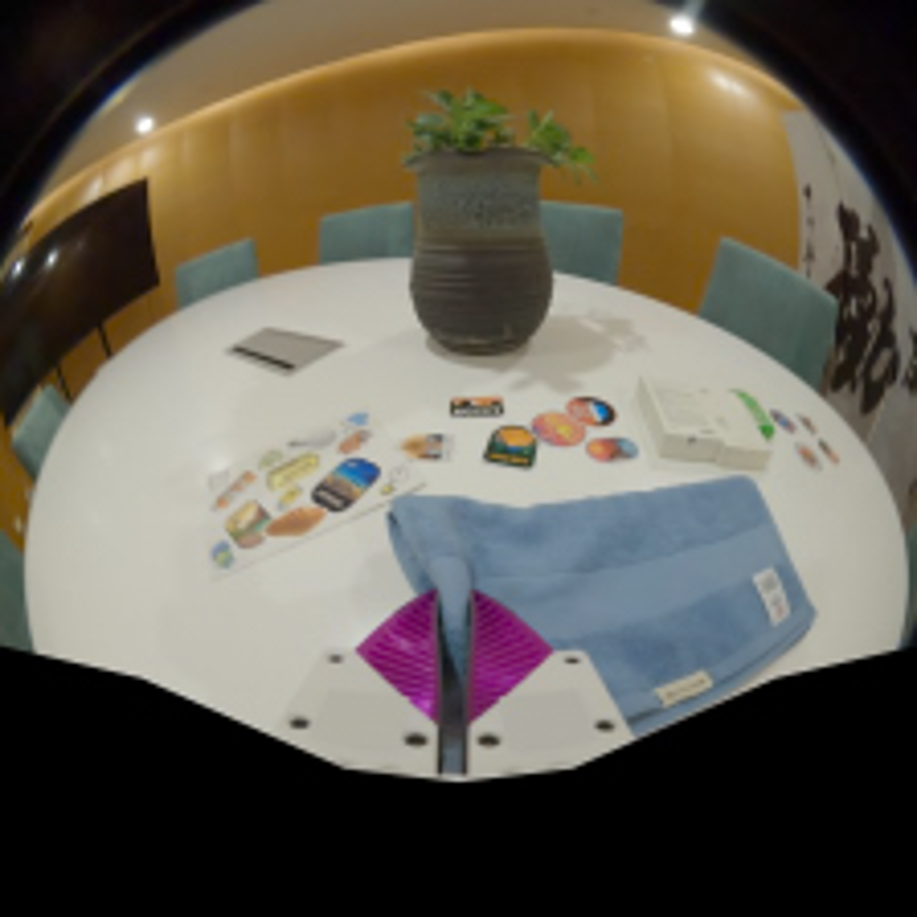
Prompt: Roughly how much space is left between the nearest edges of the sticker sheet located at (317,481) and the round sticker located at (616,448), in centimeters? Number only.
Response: 16.1

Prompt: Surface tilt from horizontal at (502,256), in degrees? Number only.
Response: 74

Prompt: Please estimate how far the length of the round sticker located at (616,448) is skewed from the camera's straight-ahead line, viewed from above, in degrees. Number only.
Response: 84

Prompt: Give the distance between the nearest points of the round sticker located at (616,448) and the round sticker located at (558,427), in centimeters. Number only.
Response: 0.9

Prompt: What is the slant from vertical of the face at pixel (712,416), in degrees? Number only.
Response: 89

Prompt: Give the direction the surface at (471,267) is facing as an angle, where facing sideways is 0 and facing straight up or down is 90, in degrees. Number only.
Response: 15

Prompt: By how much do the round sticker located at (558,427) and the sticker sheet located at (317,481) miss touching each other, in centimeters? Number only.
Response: 12.4

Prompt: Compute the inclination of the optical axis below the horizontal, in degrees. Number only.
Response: 42

